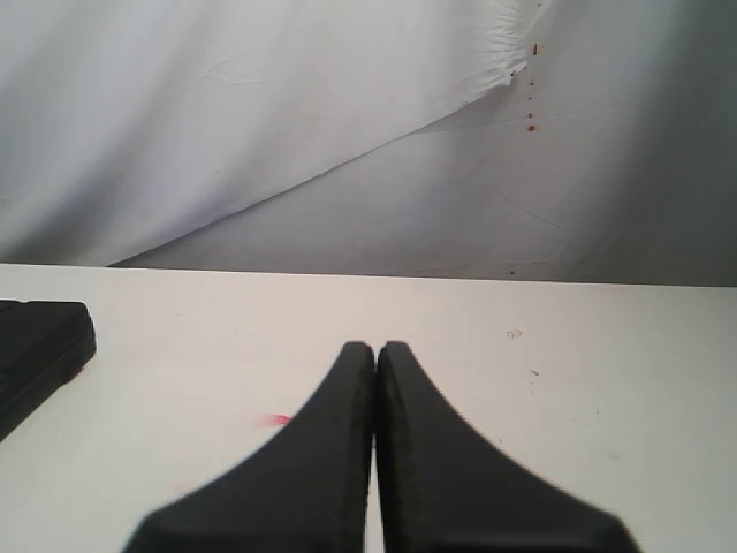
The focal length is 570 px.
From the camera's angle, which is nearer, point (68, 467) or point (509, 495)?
point (509, 495)

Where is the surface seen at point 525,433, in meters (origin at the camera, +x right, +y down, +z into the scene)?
(0.123, 0.141, 0.443)

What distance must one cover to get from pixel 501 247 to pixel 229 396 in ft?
1.943

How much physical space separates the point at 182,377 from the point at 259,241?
48.9 centimetres

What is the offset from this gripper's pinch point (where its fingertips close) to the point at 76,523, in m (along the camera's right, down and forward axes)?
(-0.192, 0.144, 0.255)

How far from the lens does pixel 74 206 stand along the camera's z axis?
0.989 metres

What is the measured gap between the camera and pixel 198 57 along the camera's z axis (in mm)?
873

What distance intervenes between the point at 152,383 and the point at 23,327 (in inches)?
4.63

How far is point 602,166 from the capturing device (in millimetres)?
888

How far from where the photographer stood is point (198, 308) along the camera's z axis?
657 mm

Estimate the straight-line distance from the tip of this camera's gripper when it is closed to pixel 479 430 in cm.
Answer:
35.4

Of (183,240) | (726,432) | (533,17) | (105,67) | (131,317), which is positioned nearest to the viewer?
(726,432)

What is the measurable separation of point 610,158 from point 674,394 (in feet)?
1.614

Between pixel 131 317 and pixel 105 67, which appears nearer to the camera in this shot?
pixel 131 317

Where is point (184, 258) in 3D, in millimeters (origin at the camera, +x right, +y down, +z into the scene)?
(-329, 11, 1024)

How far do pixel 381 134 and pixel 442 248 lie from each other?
22.1cm

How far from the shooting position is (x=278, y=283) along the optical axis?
71.0 cm

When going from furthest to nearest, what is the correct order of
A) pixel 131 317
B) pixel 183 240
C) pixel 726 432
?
1. pixel 183 240
2. pixel 131 317
3. pixel 726 432

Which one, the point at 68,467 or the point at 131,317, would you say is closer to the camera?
the point at 68,467

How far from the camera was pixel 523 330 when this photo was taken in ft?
1.922

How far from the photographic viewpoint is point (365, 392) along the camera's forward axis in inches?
3.66

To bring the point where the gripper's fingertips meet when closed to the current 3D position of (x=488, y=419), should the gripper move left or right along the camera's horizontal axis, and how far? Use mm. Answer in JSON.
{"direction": "right", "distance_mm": 96}

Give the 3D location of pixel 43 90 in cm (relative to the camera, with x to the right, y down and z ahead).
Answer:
(-51.1, -25.6, 90.4)

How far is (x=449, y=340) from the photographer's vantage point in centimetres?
57.1

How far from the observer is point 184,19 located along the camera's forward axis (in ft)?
2.792

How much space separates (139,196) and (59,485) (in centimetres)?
64.7

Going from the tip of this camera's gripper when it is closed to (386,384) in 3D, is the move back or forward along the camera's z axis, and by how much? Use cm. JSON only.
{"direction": "back", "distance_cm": 2.4}
